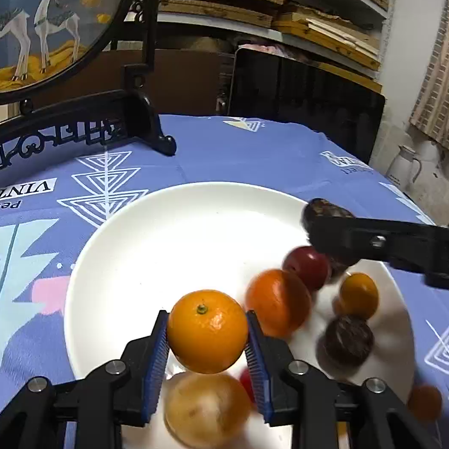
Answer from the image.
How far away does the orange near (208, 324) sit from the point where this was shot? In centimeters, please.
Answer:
It's roughly 9.7 cm from the lens.
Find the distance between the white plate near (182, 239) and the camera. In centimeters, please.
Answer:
Depth: 22.3 cm.
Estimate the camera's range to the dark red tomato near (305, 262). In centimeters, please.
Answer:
Its depth is about 18.3 cm.
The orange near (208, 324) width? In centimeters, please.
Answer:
I'd put it at 3.3 cm.
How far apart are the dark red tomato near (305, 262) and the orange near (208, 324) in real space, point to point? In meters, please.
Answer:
Roughly 0.114 m in a straight line.
